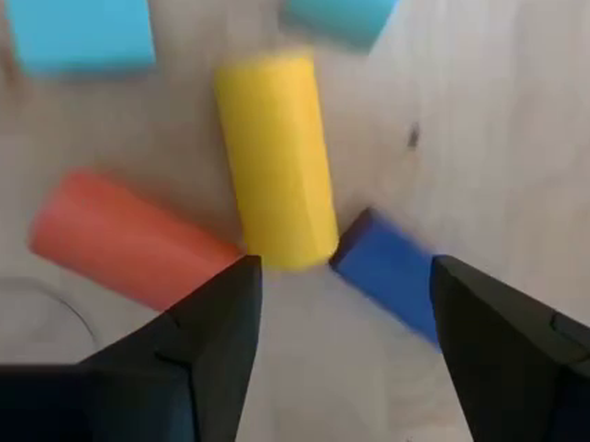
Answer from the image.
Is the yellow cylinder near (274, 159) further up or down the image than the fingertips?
In the image, the yellow cylinder near (274, 159) appears further up.
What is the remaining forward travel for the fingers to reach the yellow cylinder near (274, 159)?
2.2 centimeters or so.
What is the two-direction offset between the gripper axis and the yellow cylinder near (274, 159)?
Move 2.0 centimeters left and 2.2 centimeters up.
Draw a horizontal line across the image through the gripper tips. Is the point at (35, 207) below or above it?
The point at (35, 207) appears above the gripper tips in the image.
